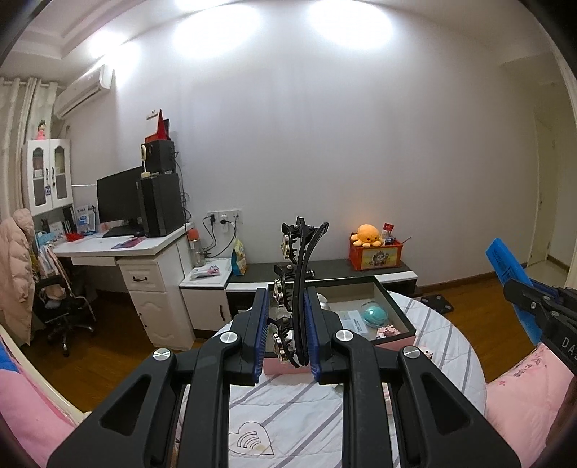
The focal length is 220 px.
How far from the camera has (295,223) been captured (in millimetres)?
1499

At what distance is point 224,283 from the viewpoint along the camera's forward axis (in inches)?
48.69

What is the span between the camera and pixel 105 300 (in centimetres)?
170.8

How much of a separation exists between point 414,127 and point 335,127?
62.8 cm

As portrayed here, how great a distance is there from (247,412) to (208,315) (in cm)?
113.1

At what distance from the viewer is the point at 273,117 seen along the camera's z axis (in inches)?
51.10

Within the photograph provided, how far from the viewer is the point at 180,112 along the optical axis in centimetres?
128.4

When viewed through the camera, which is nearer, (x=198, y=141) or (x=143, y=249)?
(x=143, y=249)

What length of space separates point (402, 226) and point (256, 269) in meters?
1.113

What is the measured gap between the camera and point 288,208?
1473mm

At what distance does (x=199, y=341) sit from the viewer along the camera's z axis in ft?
4.369

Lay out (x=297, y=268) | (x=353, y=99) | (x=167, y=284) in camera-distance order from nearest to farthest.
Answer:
(x=297, y=268) < (x=167, y=284) < (x=353, y=99)

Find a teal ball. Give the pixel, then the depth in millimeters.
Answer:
[374,314], 433 millimeters

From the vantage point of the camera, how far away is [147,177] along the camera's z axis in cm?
109.0

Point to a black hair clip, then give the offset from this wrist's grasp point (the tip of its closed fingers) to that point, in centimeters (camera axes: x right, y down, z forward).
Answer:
(301, 273), offset (1.0, -1.4, -0.8)

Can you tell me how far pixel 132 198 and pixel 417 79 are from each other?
2304 millimetres

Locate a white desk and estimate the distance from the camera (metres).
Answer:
[144, 252], 0.999 metres

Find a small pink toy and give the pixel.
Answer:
(425,350)

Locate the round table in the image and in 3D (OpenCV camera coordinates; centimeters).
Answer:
(451, 346), at (34.5, 22.4, 31.6)

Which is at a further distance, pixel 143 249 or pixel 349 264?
pixel 349 264

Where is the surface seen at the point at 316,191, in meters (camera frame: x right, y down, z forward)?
(0.219, -0.300, 1.435)

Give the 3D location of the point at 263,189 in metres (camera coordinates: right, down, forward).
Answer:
(-0.127, -0.316, 1.437)
